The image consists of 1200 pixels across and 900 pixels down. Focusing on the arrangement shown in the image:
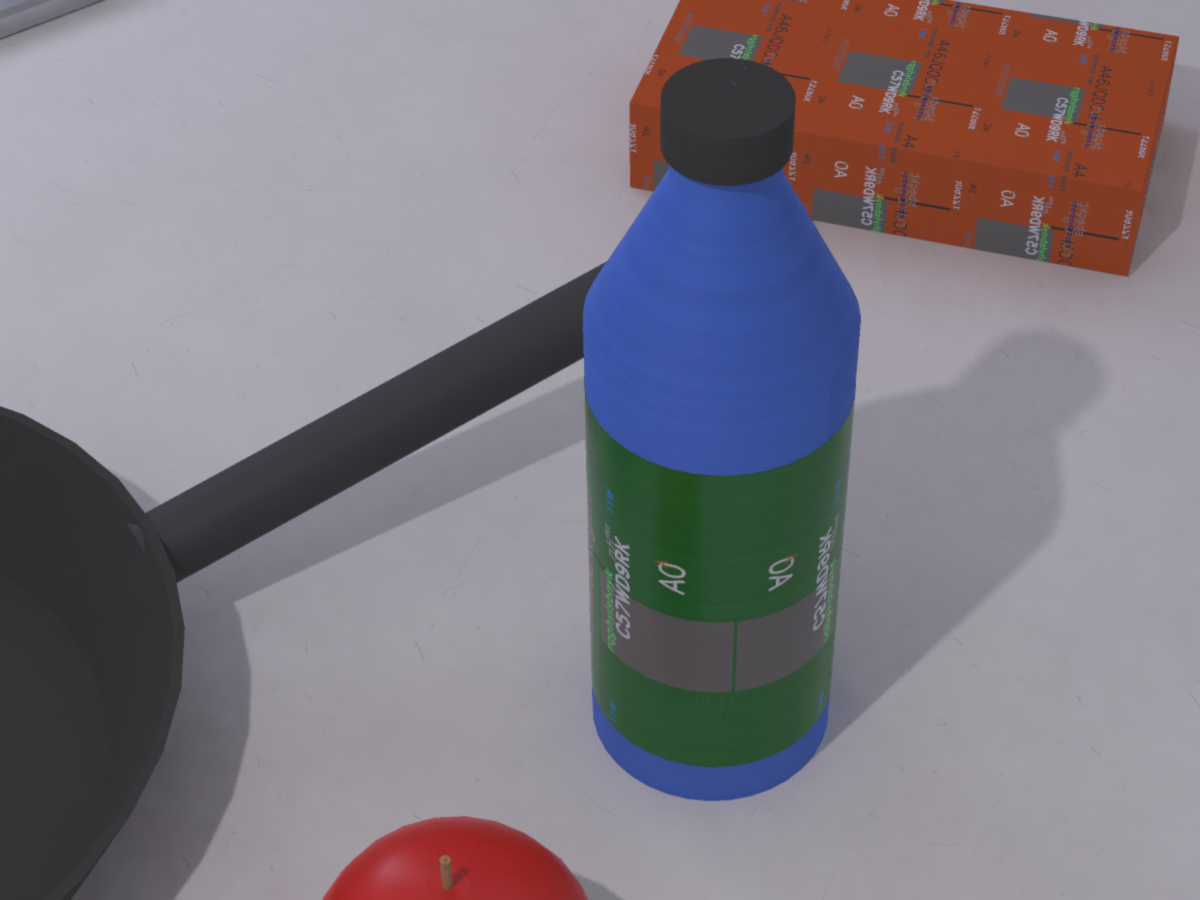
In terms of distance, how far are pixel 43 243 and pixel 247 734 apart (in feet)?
0.773

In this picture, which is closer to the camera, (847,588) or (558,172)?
(847,588)

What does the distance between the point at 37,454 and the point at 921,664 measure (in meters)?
0.263

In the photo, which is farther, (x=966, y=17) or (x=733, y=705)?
(x=966, y=17)

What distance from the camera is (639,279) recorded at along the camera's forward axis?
0.556m

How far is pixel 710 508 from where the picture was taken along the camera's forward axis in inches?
22.78

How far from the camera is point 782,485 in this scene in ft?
1.894

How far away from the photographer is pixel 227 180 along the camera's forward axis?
0.857 m

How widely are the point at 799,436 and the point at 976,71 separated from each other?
305 mm

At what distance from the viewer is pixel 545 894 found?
22.29 inches

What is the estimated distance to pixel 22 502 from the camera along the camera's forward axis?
70.9 centimetres

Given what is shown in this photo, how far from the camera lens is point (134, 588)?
2.211 feet

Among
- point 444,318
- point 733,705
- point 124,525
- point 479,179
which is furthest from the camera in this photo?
point 479,179

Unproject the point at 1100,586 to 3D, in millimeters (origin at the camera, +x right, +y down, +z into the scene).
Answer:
(148, 40, 713)

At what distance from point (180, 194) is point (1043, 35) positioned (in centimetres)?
30.9

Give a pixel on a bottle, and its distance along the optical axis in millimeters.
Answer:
(717,452), 565 millimeters

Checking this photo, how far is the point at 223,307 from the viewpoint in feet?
2.651

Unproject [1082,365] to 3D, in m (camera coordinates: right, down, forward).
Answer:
(0.156, -0.027, 0.782)
